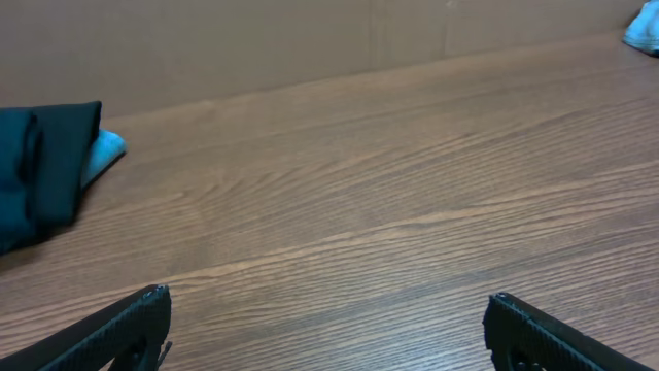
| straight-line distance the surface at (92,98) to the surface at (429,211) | 556 mm. |
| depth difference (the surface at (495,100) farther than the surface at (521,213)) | 177 mm. |
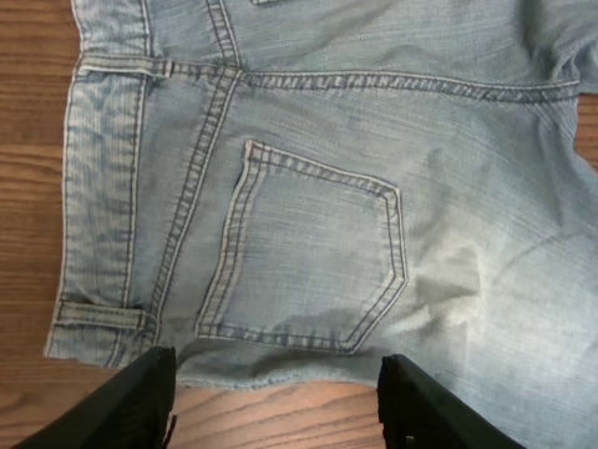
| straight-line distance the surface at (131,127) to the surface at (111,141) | 15 mm. |
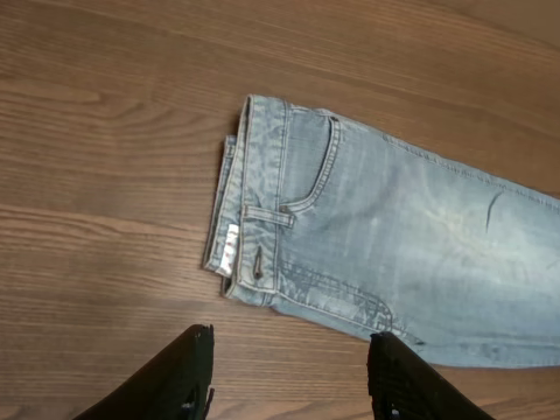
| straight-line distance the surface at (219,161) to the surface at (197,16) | 173 mm. |
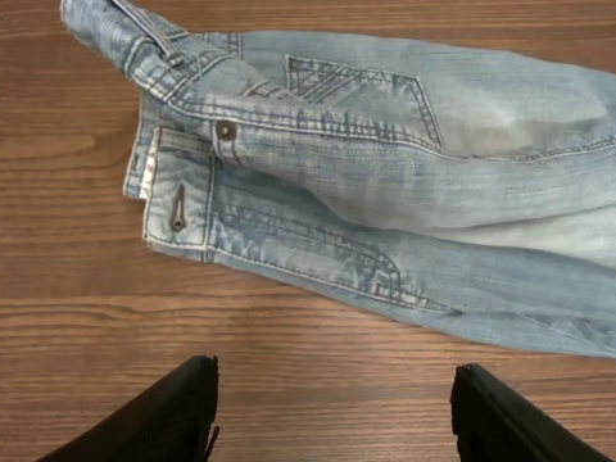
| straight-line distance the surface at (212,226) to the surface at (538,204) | 220 mm. |
